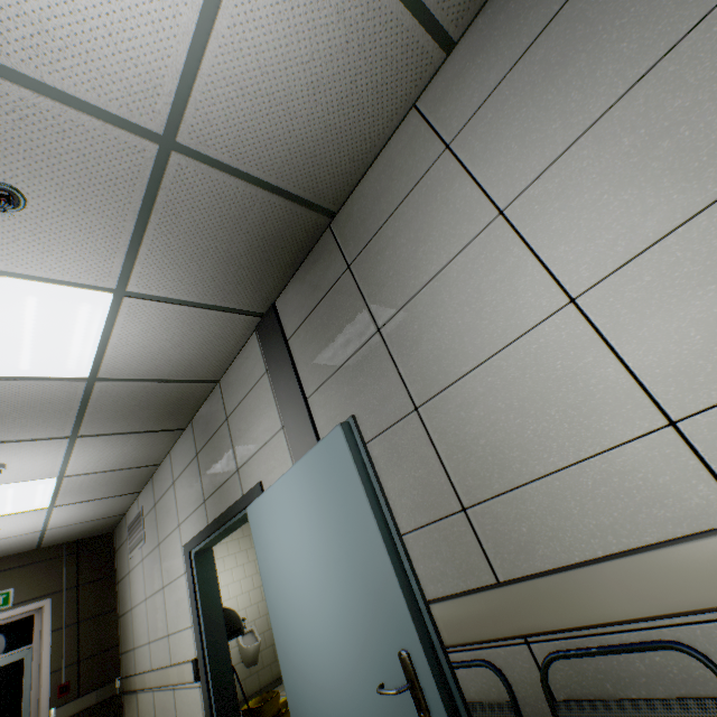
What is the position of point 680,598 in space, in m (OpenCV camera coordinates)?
(0.90, 0.67, 1.00)

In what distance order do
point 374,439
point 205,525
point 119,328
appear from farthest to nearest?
point 205,525, point 119,328, point 374,439

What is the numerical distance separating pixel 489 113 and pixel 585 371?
1.18m

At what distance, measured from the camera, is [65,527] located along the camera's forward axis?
17.2 feet

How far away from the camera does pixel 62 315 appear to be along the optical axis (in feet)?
7.12

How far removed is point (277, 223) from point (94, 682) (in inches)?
280

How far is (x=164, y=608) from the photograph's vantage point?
4.20 meters

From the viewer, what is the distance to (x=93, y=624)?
18.1 feet

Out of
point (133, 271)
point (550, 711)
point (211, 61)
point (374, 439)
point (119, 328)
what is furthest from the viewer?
point (119, 328)

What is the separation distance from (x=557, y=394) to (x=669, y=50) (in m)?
1.15

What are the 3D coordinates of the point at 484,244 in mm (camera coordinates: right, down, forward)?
(544, -491, 1547)

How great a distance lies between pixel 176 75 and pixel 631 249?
1.80 meters

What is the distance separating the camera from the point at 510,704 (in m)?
1.29

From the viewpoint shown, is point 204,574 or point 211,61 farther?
point 204,574

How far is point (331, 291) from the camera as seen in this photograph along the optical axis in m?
2.29

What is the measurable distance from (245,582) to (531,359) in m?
7.79

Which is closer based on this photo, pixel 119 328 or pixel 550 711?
pixel 550 711

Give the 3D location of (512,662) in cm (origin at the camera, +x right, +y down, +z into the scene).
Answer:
(58, 116, 136)

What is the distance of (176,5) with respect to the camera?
1263 millimetres

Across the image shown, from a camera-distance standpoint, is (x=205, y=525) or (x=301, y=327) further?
(x=205, y=525)

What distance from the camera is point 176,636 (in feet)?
12.7

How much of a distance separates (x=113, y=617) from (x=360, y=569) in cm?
640

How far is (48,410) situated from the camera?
2.88 m
